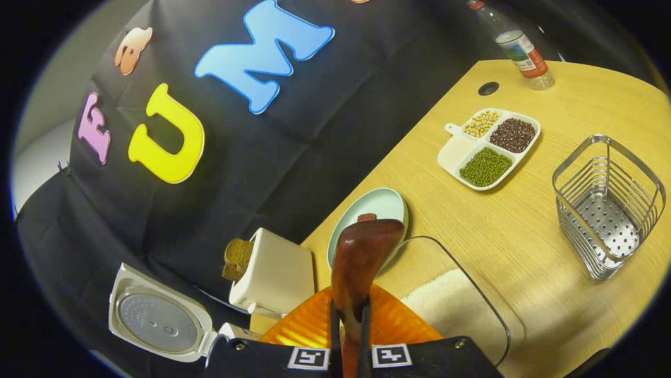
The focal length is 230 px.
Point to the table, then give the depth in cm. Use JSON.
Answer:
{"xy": [529, 242], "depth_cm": 17.4}

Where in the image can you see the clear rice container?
(459,306)

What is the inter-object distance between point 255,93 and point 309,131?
205mm

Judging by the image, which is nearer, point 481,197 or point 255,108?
point 481,197

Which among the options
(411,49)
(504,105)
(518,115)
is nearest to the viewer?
(518,115)

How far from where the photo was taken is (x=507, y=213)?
0.731ft

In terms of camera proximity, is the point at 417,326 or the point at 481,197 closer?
the point at 417,326

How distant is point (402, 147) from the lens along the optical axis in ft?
1.871

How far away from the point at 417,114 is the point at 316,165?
1.126 feet

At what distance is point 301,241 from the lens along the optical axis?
0.795m

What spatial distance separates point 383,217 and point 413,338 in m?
0.367

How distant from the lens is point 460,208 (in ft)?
0.981

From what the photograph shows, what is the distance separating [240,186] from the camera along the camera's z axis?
2.259 feet

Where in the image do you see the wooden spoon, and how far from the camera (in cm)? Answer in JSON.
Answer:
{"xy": [360, 263], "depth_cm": 9.1}

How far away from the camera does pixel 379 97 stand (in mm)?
575

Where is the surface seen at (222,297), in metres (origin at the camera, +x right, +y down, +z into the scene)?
(-0.539, 0.573, 0.860)

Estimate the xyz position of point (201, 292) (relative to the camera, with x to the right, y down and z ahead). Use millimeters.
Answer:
(-648, 557, 837)

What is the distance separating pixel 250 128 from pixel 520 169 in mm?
651

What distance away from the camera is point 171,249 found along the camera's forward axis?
746mm

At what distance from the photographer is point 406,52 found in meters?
0.503
